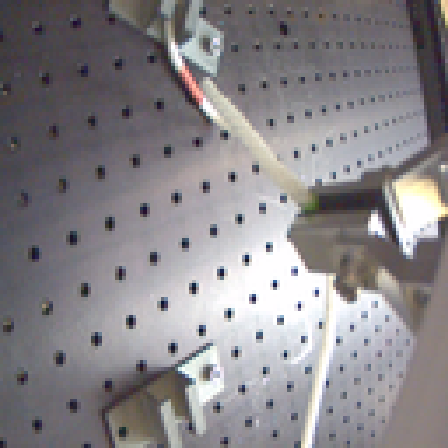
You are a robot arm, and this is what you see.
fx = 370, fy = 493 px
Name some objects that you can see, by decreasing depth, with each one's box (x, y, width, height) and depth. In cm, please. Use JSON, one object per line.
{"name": "metal bracket", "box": [108, 0, 116, 77], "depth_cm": 25.7}
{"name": "metal bracket", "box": [105, 346, 119, 102], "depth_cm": 21.9}

